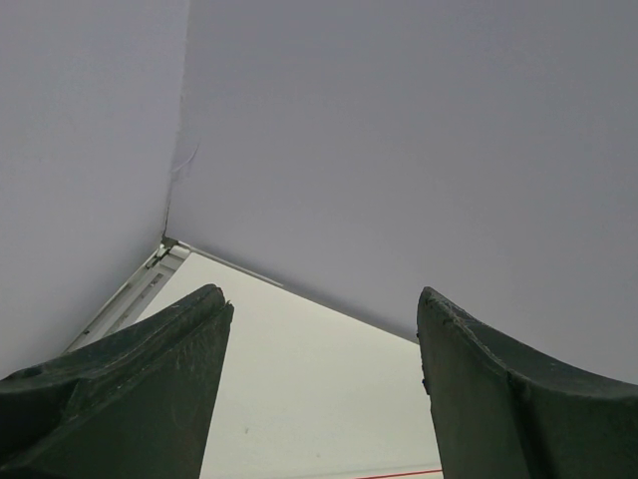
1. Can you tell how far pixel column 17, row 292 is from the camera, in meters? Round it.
The depth is 0.42 meters.
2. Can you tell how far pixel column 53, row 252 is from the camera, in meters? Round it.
The depth is 0.46 meters.
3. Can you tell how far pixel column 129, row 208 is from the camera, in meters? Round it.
The depth is 0.58 meters.
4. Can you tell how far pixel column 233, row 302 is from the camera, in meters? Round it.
The depth is 0.67 meters.
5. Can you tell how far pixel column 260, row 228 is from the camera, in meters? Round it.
The depth is 0.69 meters.
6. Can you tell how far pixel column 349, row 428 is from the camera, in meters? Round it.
The depth is 0.56 meters.
